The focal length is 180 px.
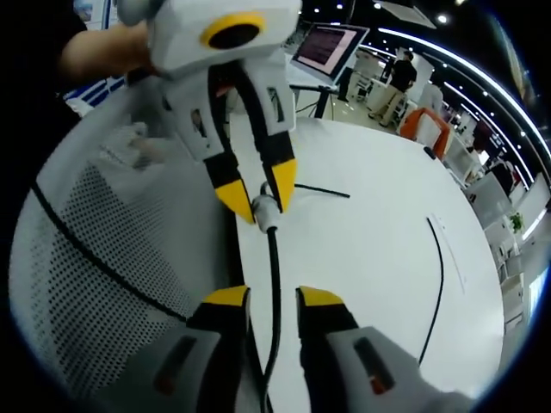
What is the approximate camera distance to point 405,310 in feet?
0.764

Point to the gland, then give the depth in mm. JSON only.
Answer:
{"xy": [266, 207], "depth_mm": 145}

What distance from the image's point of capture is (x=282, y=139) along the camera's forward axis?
127mm

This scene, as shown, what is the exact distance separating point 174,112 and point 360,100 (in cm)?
473.9

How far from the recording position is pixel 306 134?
1.670 ft

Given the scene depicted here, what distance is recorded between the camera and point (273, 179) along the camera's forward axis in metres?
0.142

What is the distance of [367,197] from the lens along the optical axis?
38.9 centimetres

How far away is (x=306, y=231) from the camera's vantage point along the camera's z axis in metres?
0.307

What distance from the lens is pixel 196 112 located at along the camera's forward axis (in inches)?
3.64

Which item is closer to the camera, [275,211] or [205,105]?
[205,105]

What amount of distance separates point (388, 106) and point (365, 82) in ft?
4.111

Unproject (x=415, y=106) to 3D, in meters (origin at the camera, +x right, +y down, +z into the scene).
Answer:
(2.684, -1.956, 2.266)

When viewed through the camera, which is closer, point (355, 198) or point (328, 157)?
point (355, 198)

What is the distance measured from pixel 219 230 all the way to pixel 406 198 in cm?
49.5

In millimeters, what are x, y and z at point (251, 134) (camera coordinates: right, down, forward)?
(-63, -199, 460)

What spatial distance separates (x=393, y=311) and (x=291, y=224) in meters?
0.252

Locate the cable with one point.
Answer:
(273, 274)

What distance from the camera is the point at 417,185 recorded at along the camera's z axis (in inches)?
19.11
